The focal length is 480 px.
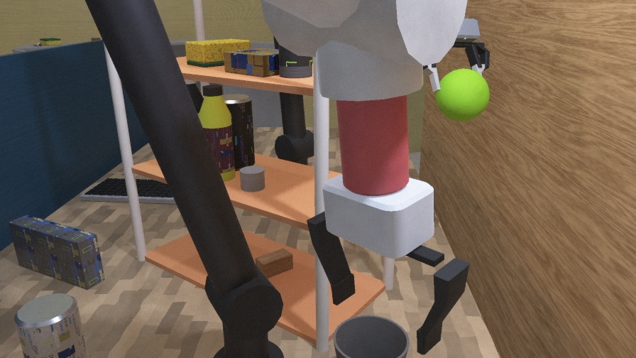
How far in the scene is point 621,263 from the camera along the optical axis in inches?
21.47

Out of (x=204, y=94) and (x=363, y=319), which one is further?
(x=204, y=94)

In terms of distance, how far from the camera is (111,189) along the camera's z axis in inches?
47.66

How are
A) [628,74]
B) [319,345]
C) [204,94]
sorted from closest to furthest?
1. [628,74]
2. [319,345]
3. [204,94]

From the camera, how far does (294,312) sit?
73.6 centimetres

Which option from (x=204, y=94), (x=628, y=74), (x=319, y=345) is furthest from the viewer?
(x=204, y=94)

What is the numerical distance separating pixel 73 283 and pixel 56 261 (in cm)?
4.8

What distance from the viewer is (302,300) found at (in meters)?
0.765

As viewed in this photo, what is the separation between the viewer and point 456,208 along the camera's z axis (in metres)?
1.317

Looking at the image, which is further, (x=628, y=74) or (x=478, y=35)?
(x=478, y=35)

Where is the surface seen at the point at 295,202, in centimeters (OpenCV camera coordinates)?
(-3.2, 3.4, 68.9)

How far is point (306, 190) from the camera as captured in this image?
73.3 centimetres

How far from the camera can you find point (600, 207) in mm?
589

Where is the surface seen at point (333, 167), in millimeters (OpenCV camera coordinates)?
(45, -35, 1412)

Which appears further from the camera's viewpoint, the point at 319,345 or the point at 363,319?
the point at 319,345

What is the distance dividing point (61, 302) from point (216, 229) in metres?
0.237

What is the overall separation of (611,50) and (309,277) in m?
0.553

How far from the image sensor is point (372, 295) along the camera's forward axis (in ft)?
2.555

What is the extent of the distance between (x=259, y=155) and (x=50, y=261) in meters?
0.412

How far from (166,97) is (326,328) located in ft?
1.263

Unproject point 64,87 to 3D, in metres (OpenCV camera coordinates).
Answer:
(-0.642, -0.231, 1.211)

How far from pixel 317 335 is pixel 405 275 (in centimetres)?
25.3

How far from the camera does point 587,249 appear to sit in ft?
2.035
